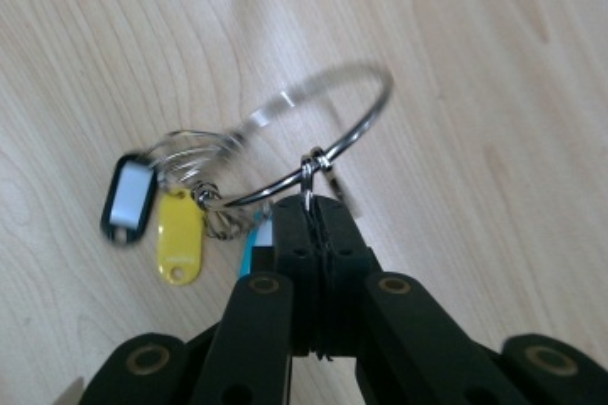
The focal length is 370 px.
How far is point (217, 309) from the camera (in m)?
0.18
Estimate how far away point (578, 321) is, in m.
0.19
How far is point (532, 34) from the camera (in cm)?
18.8
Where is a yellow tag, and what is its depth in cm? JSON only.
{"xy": [179, 242], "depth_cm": 17.6}
